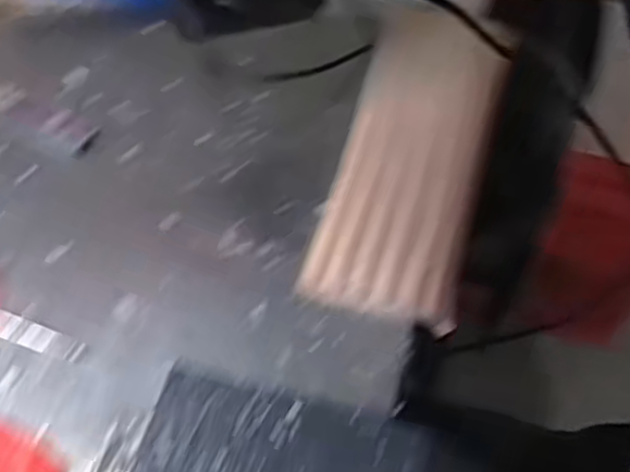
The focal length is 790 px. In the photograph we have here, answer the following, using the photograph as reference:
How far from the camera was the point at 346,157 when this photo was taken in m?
0.419

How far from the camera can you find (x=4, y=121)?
1.388 ft

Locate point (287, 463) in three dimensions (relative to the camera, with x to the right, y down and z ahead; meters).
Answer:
(-0.009, 0.072, 0.247)

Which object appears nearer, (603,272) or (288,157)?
(288,157)

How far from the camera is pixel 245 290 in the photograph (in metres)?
0.378

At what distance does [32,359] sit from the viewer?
1.146 feet

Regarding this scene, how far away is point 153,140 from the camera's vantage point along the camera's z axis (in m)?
0.426

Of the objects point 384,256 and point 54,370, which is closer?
point 54,370

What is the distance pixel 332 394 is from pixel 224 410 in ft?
0.333

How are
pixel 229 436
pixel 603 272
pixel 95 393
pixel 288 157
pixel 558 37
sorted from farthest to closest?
pixel 603 272 > pixel 558 37 > pixel 288 157 > pixel 95 393 > pixel 229 436

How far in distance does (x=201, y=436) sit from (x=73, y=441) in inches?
4.27

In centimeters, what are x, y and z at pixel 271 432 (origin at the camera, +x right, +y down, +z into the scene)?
(-1.4, 6.4, 25.2)

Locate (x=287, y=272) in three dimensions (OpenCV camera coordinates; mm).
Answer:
(-13, 18, 384)

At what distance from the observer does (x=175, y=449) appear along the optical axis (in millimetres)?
248

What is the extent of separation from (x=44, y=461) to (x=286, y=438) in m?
0.132

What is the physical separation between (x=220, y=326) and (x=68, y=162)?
127 mm

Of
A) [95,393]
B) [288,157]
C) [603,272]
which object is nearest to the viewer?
[95,393]

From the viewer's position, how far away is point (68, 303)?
365mm

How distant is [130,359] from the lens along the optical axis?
1.158 feet

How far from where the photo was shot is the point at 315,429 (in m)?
0.255

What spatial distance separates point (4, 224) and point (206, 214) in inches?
3.95

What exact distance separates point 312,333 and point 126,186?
0.128 m

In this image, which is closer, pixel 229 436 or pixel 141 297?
pixel 229 436
